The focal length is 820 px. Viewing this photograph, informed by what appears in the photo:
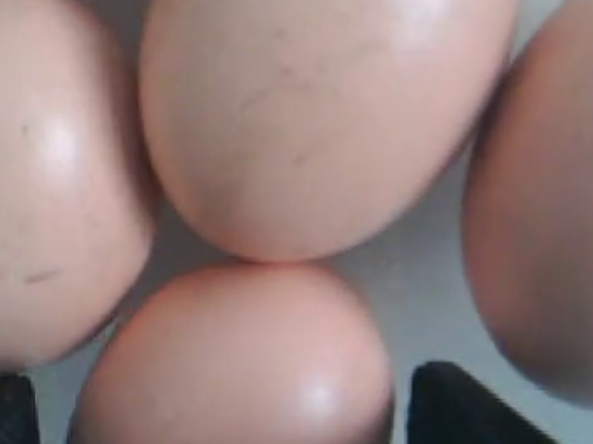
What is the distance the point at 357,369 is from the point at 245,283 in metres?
0.018

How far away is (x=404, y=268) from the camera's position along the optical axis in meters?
0.145

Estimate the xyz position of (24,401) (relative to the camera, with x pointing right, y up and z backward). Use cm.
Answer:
(-3.6, -2.4, -10.8)

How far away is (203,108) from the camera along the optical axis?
0.091 m

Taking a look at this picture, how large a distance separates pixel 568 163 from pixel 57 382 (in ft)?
0.352

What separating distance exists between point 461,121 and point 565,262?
0.019 metres

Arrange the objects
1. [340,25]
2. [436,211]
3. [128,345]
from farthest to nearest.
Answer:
[436,211], [128,345], [340,25]

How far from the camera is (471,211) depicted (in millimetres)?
107

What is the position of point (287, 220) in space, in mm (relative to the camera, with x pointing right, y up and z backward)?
(-1, 0, -96)

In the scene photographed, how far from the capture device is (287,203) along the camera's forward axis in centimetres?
9.4

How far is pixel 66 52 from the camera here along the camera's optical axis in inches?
3.91

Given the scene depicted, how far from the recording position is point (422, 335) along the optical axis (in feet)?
0.483

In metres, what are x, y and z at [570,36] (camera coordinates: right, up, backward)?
(0.030, 0.020, -0.094)

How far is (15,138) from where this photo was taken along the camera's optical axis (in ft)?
0.314

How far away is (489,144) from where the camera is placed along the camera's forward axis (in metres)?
0.102

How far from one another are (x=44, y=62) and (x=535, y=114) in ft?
0.188

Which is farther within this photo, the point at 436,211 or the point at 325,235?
the point at 436,211

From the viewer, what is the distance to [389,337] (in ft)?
0.484

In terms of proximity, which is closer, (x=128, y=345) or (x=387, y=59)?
(x=387, y=59)

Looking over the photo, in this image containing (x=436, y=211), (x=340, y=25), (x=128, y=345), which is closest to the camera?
(x=340, y=25)

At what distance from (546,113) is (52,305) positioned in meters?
0.063

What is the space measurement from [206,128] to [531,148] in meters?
0.036
